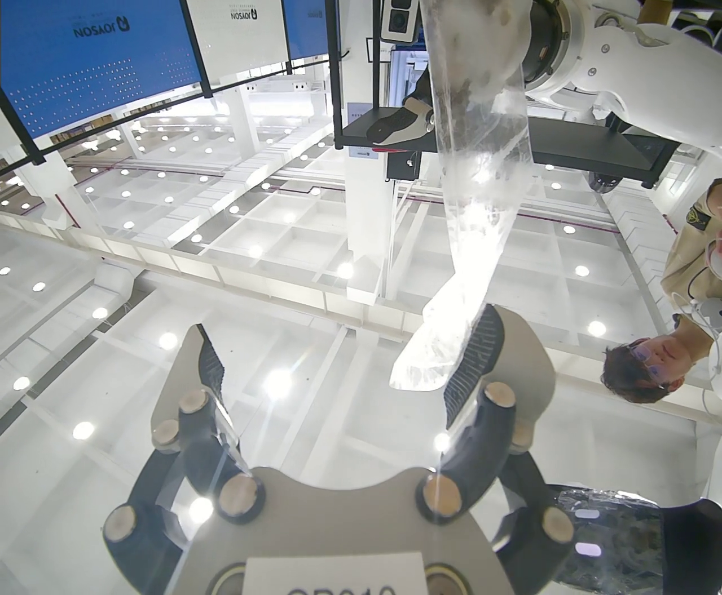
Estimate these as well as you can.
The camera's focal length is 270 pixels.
Relative to the camera, point (x=215, y=444) sits at a depth of 71 millimeters.
The camera sees point (x=549, y=376) at a depth of 78 millimeters.
Relative to the camera, point (x=205, y=30) is deeper than point (x=107, y=72) by 418 millimeters.
Depth comparison of point (x=494, y=443) and point (x=77, y=121): the farther is point (x=77, y=121).
The distance between the lens and point (x=578, y=497) is 421 millimeters.
